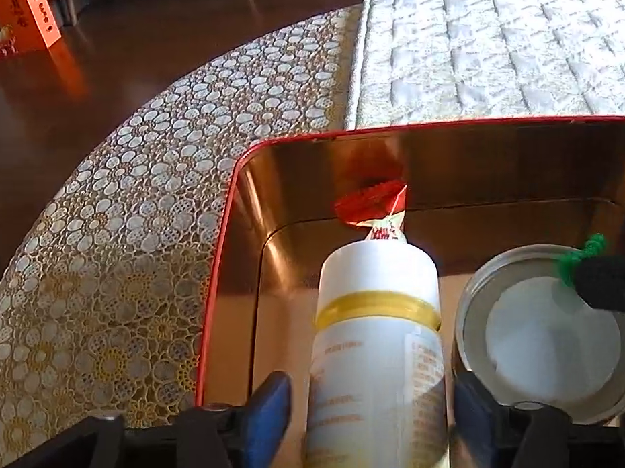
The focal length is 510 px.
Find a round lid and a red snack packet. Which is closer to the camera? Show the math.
Round lid: at (529, 337), depth ≈ 17.5 cm
Red snack packet: at (376, 207), depth ≈ 21.3 cm
Comparison: 17.5 < 21.3
Closer to the camera: round lid
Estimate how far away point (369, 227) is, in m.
0.208
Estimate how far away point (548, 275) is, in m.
0.186
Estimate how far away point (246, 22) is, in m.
1.432
